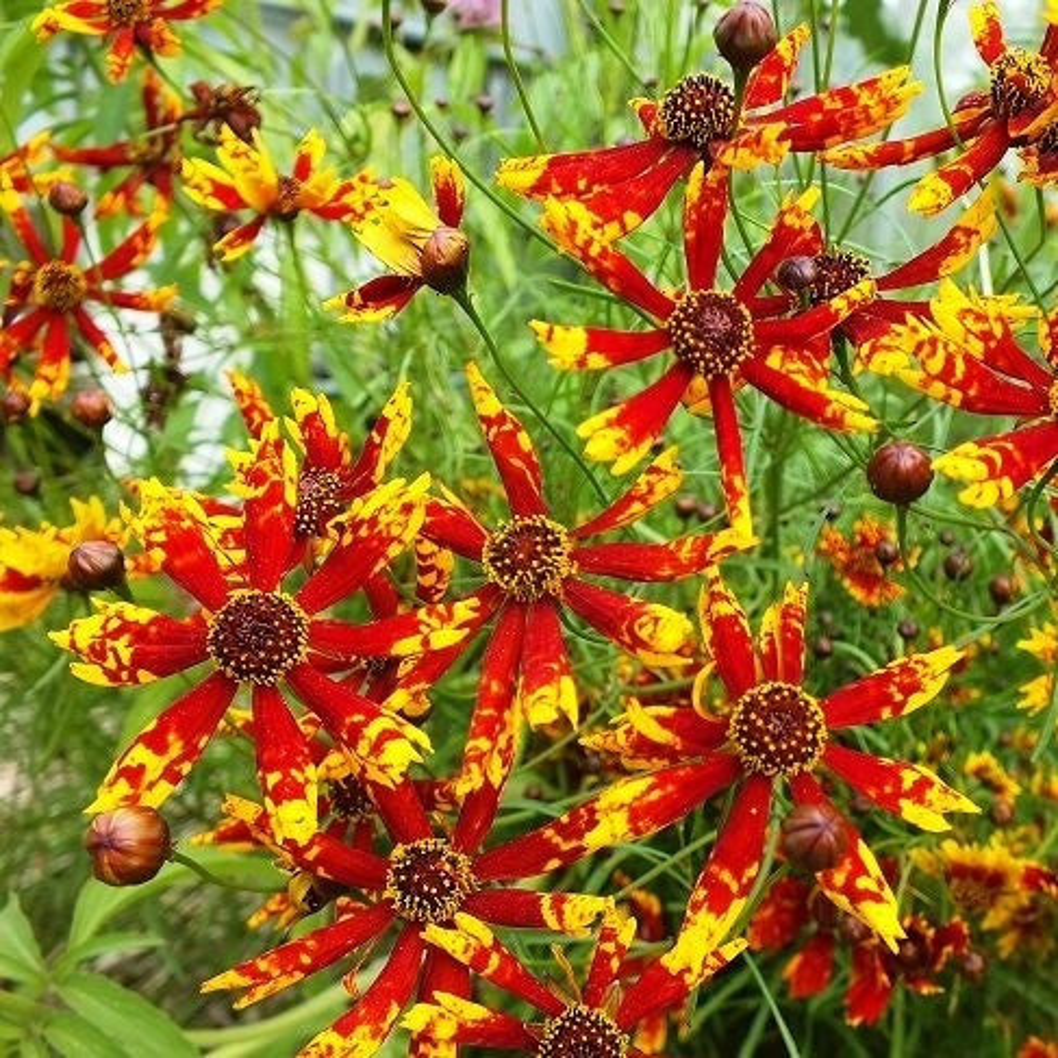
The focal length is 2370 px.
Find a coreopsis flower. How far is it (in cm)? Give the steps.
Position in the image: (754, 770)
Opposite edges: (494, 870), (959, 657)
Size in pixels = sqrt((959 - 494)**2 + (870 - 657)**2) = 511 px
Actual size ~ 5.0 cm
Distance from the camera = focal length * actual size / size in pixels = 2370 * 5.0 / 511 = 23.2 cm
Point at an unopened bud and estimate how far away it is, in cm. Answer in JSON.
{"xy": [129, 846], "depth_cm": 21.7}
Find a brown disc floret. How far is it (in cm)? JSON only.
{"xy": [259, 635], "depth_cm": 23.1}
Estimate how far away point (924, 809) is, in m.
0.225
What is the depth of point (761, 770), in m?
0.234
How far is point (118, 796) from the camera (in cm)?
22.0
